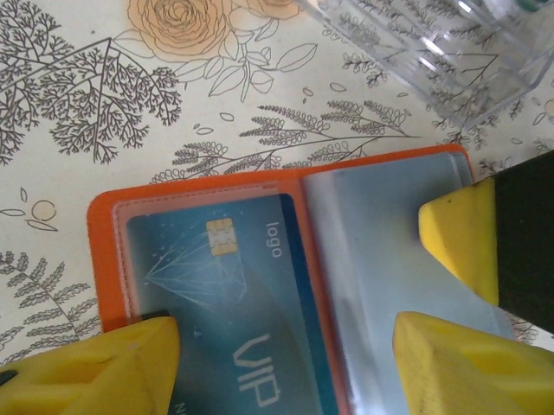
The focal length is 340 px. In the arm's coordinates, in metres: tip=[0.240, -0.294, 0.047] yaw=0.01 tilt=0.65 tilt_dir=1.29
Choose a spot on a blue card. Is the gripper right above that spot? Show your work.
Blue card: at (222, 267)
Where the gripper would land: (276, 322)
Offset right in the image: about -0.017 m
Offset up in the image: about 0.017 m
Image right, in the arm's axes = (cos(yaw), sin(yaw)) = (cos(0.01), sin(0.01)) = (1.000, 0.010)
Image up, in the arm's axes = (-sin(yaw), cos(yaw)) = (-0.010, 1.000)
Move = offset right * image right + offset up * image up = -0.017 * (1.000, 0.010) + 0.017 * (-0.010, 1.000) = (-0.017, 0.017) m
Goal = tip + move = (0.240, -0.294) + (-0.017, 0.017) = (0.223, -0.277) m
Length of the move = sqrt((-0.017)^2 + 0.017^2) = 0.024 m
Lined up (within 0.02 m)? 0.024 >= 0.02, so no
